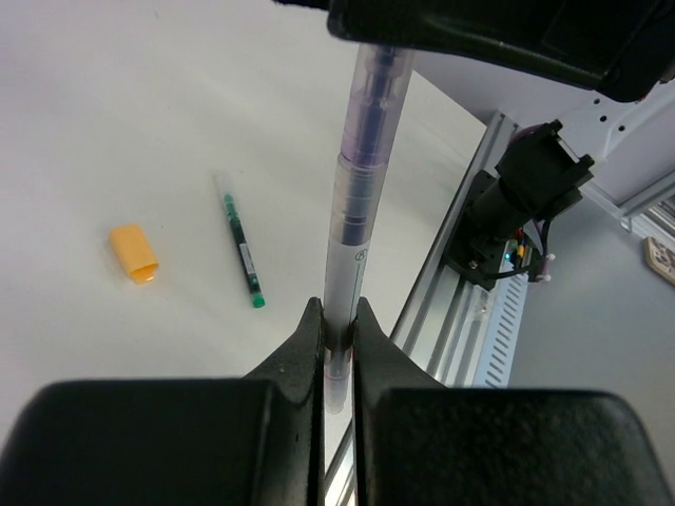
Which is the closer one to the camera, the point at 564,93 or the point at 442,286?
the point at 442,286

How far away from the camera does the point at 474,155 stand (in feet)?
2.044

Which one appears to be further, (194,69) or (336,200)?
(194,69)

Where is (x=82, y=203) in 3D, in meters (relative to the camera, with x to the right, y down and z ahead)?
(-0.208, -0.041, 0.327)

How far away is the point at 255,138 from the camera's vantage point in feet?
1.464

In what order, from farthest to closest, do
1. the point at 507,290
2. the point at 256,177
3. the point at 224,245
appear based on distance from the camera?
the point at 507,290, the point at 256,177, the point at 224,245

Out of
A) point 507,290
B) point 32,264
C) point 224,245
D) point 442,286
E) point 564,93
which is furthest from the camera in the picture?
point 564,93

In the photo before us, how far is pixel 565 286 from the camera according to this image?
54.8 cm

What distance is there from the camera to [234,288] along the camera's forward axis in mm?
347

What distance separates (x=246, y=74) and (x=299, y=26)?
164 mm

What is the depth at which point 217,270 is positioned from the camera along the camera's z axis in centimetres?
34.8

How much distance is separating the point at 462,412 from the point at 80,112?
441mm

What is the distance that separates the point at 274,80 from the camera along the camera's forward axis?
51.1 centimetres

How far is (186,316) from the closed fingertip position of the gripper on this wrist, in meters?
0.208

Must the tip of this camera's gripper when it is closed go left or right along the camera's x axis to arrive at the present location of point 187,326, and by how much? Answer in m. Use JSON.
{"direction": "left", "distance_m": 0.117}

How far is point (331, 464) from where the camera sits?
0.284 feet

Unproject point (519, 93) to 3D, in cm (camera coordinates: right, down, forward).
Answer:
(30.3, -27.9, 70.6)

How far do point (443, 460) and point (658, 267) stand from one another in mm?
813

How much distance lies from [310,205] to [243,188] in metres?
0.070

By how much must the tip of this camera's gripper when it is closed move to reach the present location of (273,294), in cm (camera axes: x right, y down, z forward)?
(-5.9, 1.6, 21.0)

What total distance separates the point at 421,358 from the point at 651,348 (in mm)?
390

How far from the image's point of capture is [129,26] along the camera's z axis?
0.452m

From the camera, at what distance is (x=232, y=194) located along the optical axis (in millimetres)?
395

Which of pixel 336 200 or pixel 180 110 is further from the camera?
pixel 180 110

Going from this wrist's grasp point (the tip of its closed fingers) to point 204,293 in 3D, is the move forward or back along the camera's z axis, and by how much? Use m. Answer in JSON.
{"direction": "forward", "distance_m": 0.183}

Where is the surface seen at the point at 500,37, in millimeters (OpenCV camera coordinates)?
(28, -39, 73)

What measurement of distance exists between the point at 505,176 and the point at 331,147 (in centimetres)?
20.1
